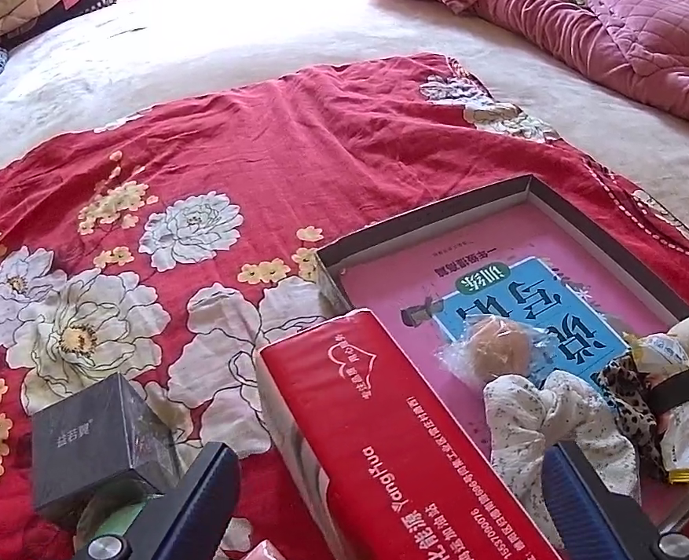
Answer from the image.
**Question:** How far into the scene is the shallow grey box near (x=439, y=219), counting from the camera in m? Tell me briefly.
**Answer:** Depth: 0.41 m.

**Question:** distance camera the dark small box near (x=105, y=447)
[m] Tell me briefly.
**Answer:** 0.23 m.

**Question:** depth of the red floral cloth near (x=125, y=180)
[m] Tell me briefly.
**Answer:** Roughly 0.52 m.

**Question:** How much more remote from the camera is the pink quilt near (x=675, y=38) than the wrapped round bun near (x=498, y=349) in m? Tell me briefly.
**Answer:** Around 0.31 m deeper.

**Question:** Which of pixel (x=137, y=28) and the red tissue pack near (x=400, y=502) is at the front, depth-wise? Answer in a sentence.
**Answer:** The red tissue pack near (x=400, y=502) is nearer the lens.

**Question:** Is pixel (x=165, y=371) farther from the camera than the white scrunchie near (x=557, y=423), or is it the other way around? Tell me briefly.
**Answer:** Looks like pixel (x=165, y=371).

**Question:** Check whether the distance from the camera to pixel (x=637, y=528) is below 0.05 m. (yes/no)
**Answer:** No

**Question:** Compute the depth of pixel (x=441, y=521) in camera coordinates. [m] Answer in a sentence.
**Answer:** The camera is 0.17 m from pixel (x=441, y=521).

